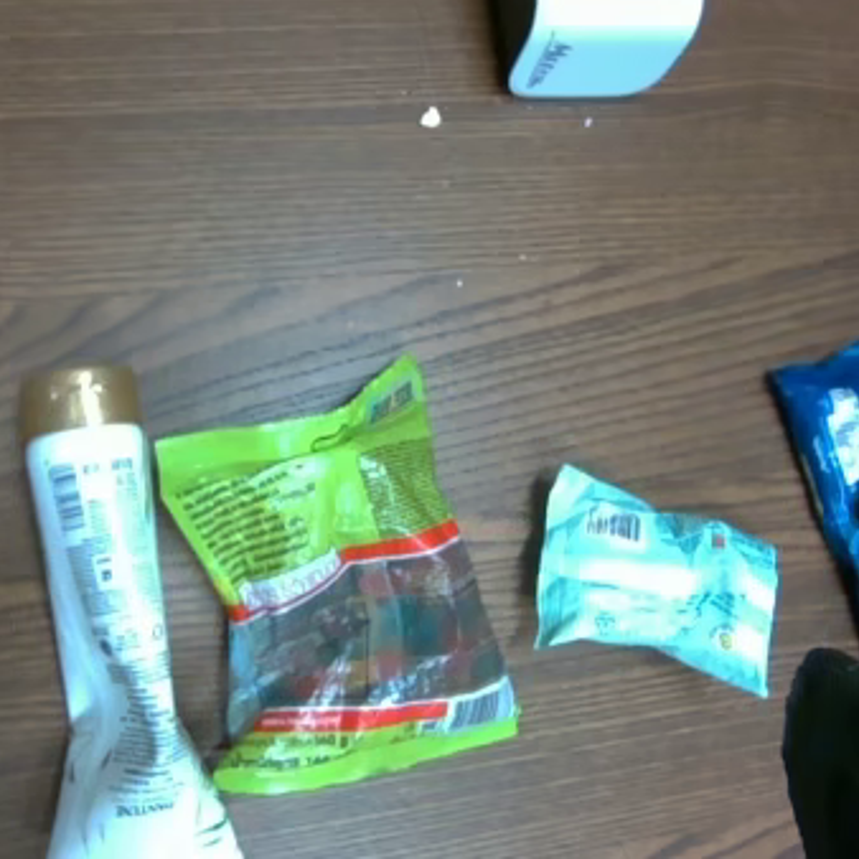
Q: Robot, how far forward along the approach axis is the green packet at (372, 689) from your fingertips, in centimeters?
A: 18.6 centimeters.
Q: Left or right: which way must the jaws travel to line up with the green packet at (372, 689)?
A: Right.
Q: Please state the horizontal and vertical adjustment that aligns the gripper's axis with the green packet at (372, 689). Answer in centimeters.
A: Right: 1.4 centimeters / down: 18.6 centimeters.
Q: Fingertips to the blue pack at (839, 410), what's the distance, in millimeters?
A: 413 millimeters.
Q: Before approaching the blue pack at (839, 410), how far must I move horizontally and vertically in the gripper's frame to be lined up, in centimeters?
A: Right: 25.5 centimeters / down: 11.4 centimeters.
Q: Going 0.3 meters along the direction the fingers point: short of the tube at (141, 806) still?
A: No.
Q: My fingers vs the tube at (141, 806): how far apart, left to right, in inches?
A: Left: 2.8 inches.
